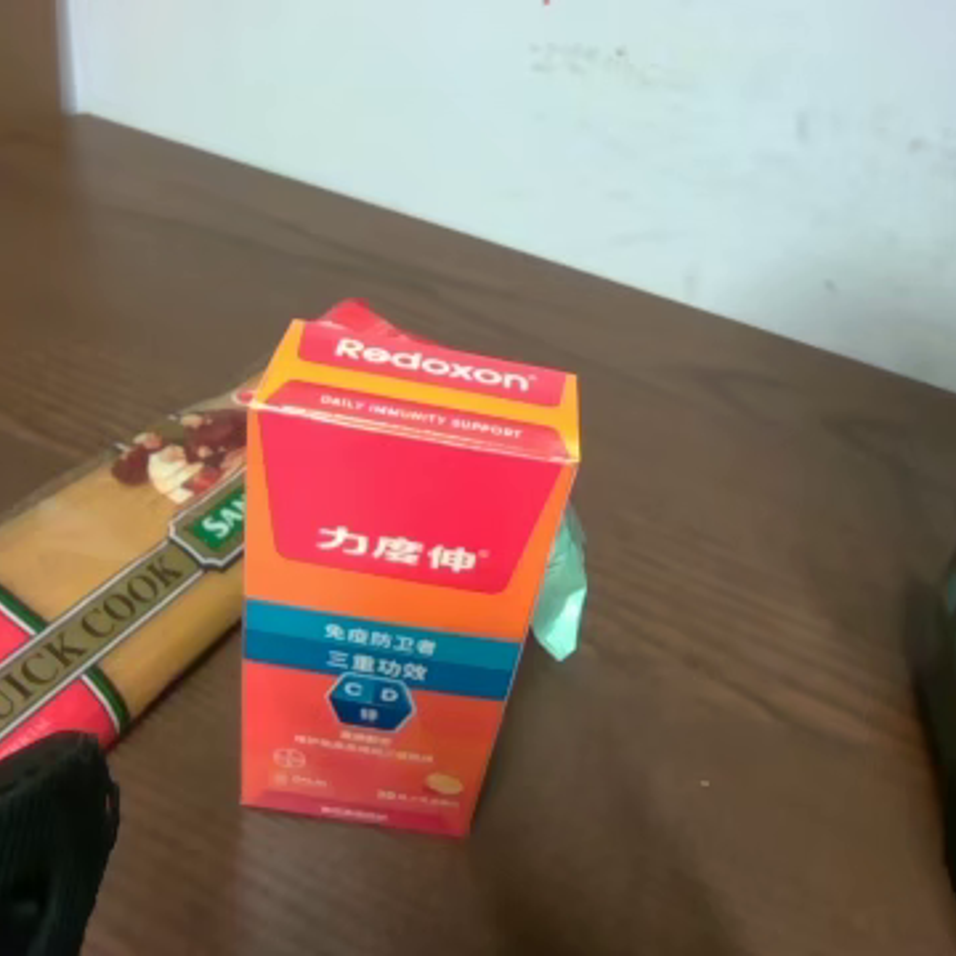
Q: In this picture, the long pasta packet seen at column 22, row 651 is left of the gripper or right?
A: left
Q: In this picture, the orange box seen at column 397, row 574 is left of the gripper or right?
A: left
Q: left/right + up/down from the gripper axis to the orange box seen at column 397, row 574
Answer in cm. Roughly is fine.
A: left by 3 / down by 3
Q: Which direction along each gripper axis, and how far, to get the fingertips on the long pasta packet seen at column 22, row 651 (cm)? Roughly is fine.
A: left by 14 / down by 8 / forward by 13
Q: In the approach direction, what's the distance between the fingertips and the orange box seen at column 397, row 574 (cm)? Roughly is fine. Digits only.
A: 10
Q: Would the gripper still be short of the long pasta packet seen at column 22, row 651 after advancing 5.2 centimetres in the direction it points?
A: yes
